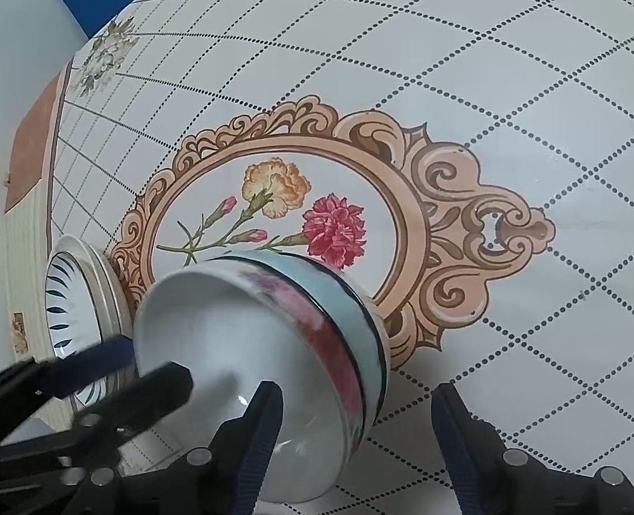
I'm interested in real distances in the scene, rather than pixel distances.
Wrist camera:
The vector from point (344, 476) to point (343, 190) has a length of 7.0 inches.
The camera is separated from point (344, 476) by 7.5 inches.
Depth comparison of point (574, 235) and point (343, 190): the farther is point (343, 190).
